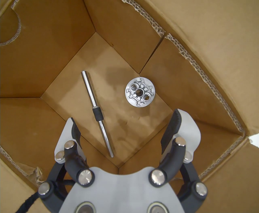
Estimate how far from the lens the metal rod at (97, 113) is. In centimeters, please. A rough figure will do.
24 centimeters
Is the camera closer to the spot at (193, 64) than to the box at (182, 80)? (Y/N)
Y
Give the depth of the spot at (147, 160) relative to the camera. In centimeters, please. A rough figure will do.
21 centimeters
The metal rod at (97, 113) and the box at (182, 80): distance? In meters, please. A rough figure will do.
0.19 meters
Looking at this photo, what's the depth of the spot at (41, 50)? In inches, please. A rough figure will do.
6 inches
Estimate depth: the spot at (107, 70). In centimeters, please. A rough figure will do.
24 centimeters
